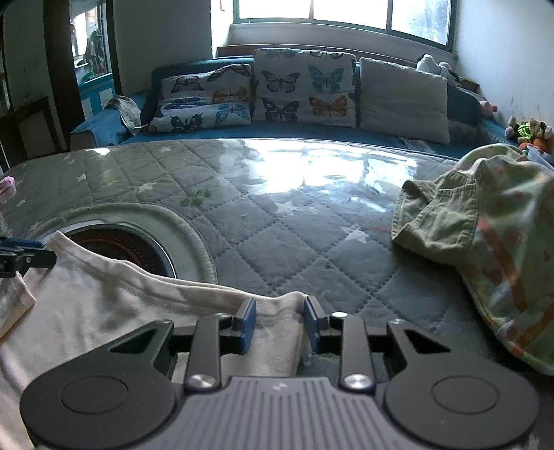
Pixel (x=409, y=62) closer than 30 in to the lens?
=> nope
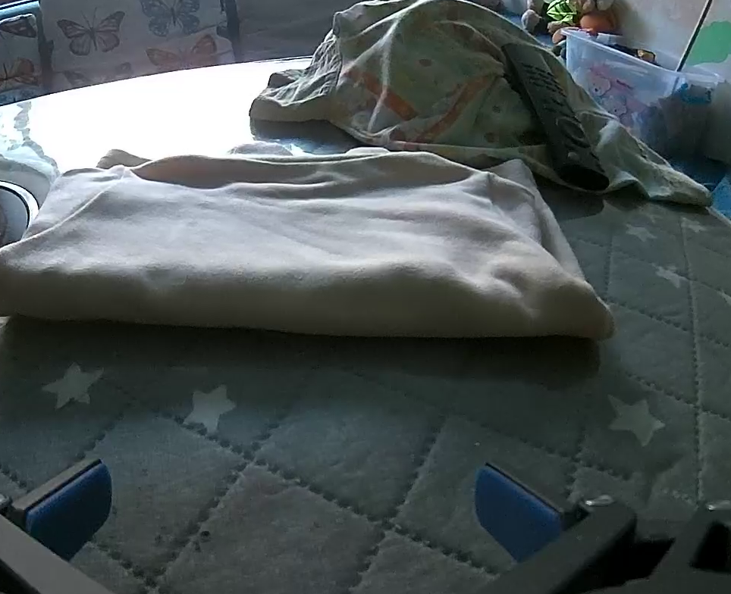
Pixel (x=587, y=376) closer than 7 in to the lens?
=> nope
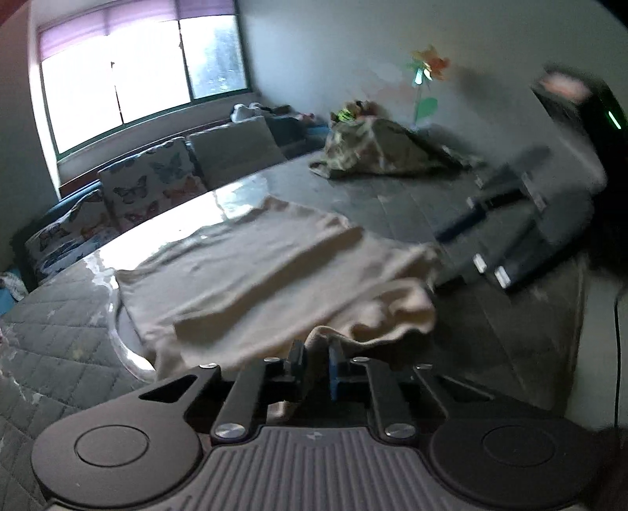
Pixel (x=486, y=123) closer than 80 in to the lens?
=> yep
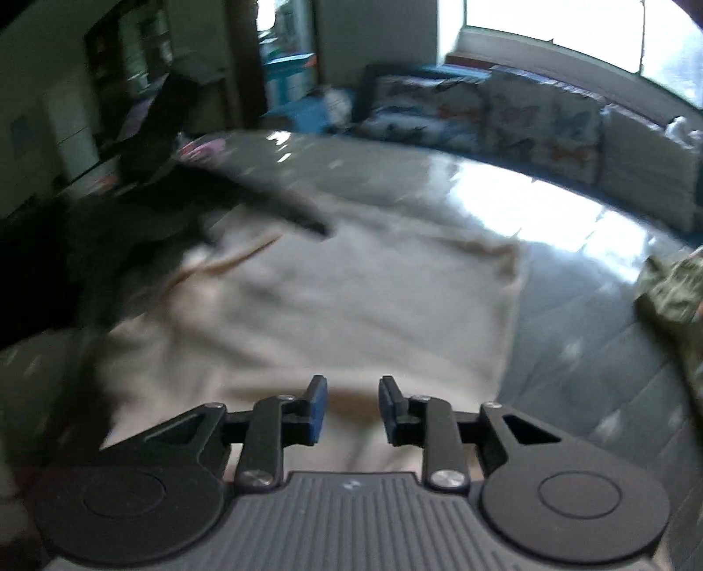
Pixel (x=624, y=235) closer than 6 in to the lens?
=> nope
